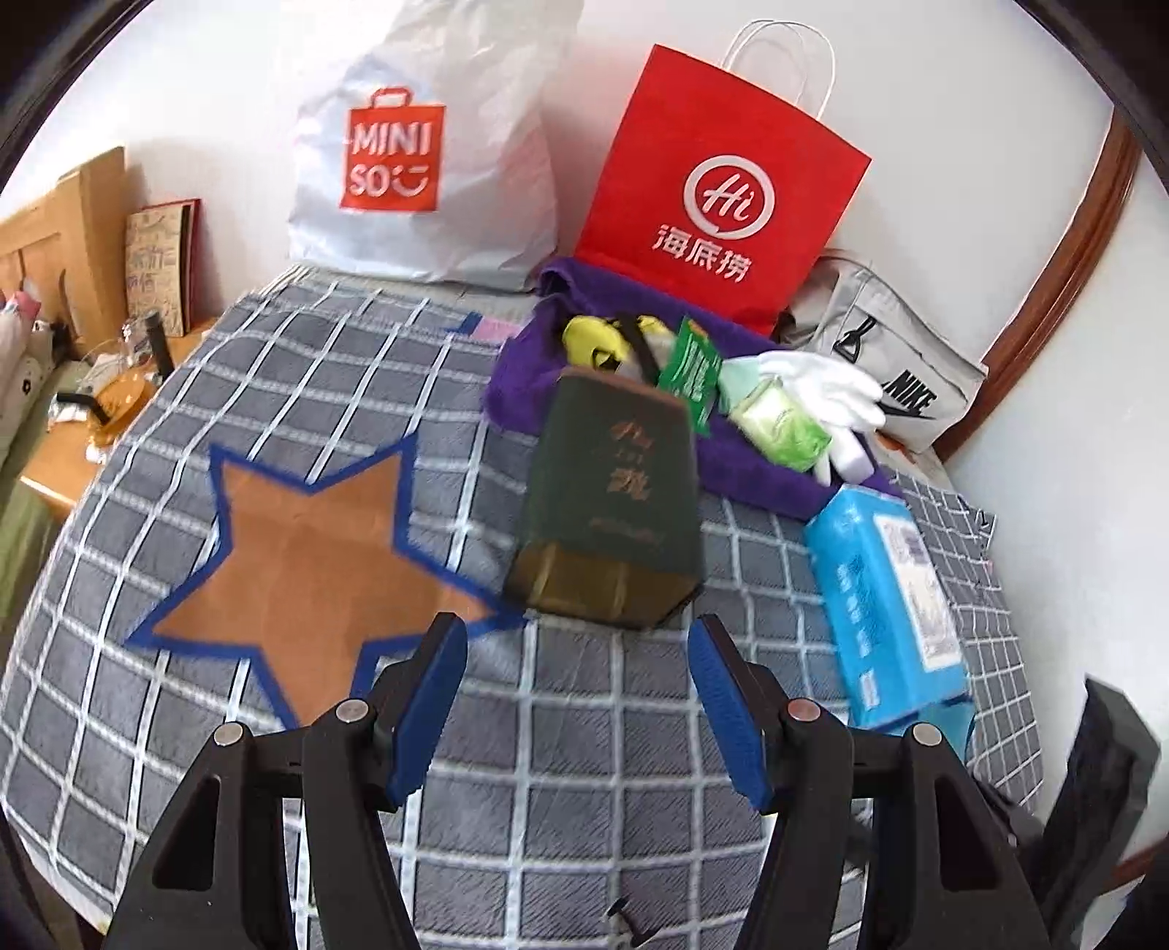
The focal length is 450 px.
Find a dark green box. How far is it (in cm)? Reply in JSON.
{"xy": [611, 536], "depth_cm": 17.6}
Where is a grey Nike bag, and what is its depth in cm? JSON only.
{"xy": [846, 311], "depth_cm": 40.8}
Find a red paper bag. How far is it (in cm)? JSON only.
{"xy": [724, 189], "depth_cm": 31.3}
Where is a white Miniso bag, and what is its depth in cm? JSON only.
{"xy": [424, 172], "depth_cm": 24.3}
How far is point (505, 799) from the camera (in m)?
0.155
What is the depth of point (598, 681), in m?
0.201
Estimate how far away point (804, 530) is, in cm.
30.6
